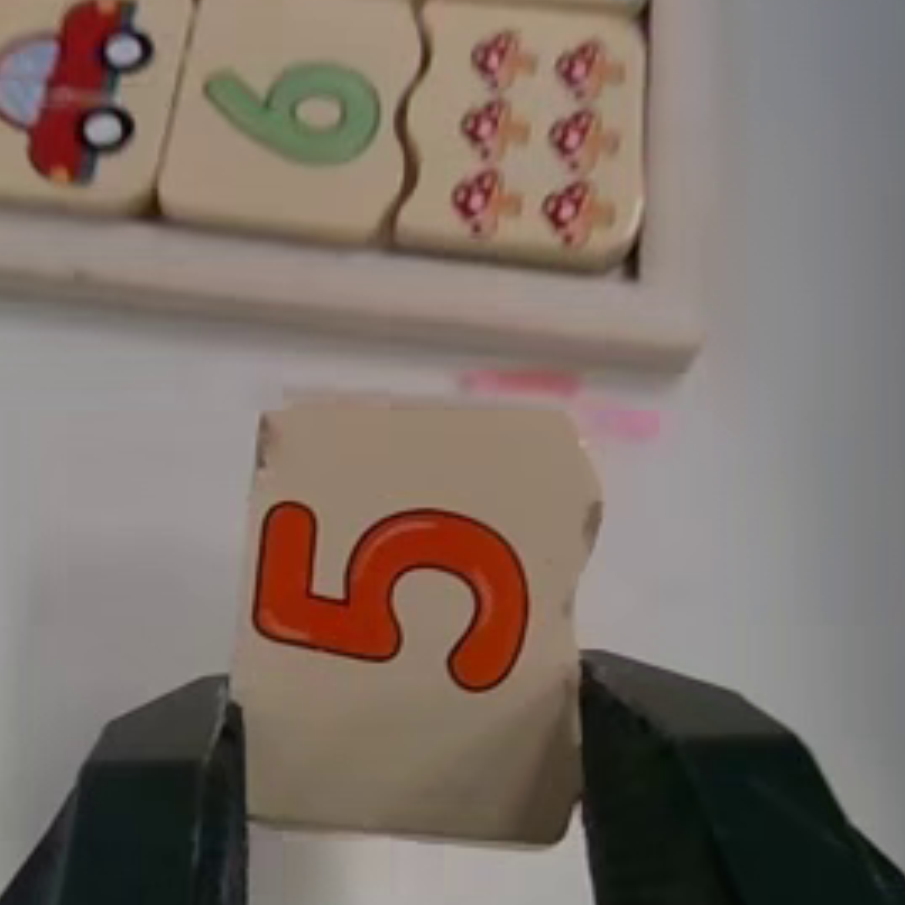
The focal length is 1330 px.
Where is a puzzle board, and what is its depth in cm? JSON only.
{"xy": [287, 42], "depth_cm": 16.1}
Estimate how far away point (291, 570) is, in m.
0.10
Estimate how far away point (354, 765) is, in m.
0.10
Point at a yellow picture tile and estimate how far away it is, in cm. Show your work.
Location: (287, 132)
Edges: (178, 96), (398, 126)
Span in the image = sqrt((398 - 178)^2 + (126 - 96)^2) = 222 px
True span ≈ 2.6 cm
Depth = focal length * true span / span in the image = 1330 * 2.6 / 222 = 15.6 cm
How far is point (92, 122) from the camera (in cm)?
15.5
